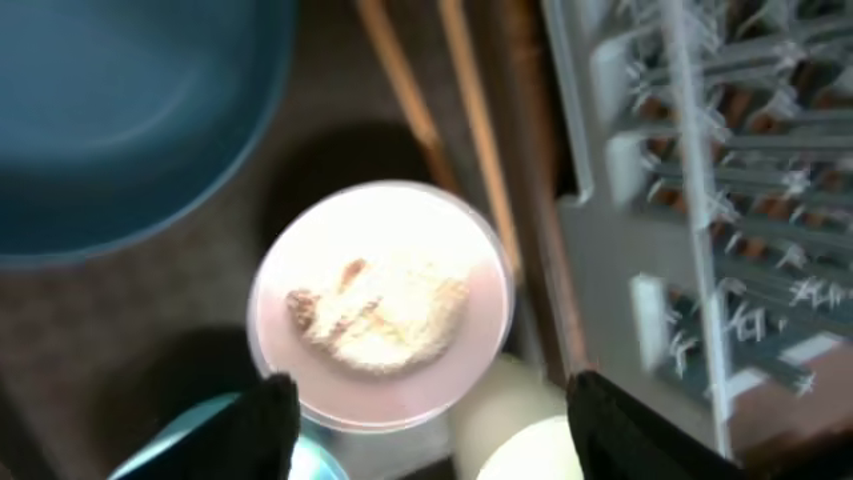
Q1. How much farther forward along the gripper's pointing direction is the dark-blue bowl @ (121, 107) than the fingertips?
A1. about 13.2 centimetres

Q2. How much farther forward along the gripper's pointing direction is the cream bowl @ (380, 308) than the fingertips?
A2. about 12.9 centimetres

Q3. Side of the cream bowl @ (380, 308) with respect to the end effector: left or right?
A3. left

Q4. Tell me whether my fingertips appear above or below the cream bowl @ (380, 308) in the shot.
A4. below

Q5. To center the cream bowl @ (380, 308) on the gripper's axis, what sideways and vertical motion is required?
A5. 2.7 centimetres to the left, 6.7 centimetres down

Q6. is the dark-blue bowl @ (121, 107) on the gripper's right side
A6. no

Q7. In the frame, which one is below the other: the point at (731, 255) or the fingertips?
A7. the fingertips

